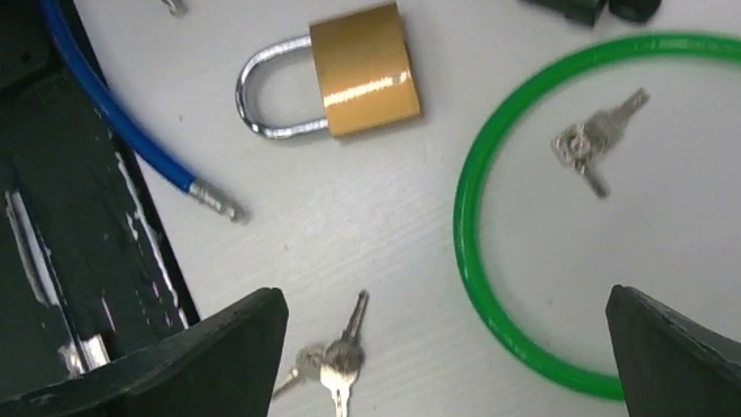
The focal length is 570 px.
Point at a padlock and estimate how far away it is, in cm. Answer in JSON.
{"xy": [356, 42], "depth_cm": 30.1}
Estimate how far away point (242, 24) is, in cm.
32.7
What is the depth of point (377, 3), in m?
0.321
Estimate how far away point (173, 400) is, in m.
0.089
